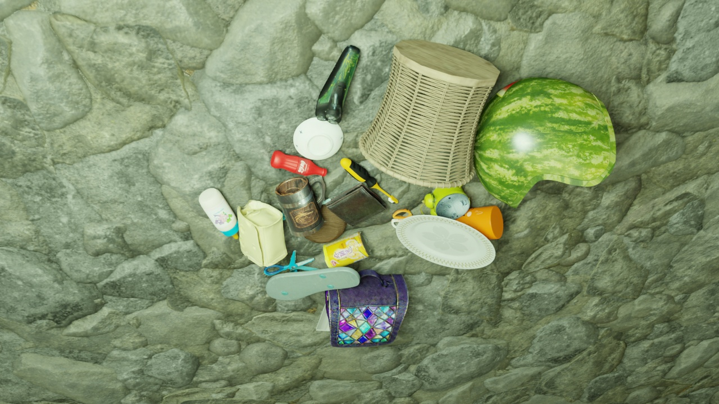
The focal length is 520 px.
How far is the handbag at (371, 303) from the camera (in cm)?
135.5
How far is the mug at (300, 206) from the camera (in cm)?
113.0
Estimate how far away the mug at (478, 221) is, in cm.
123.7
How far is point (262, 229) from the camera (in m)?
1.103
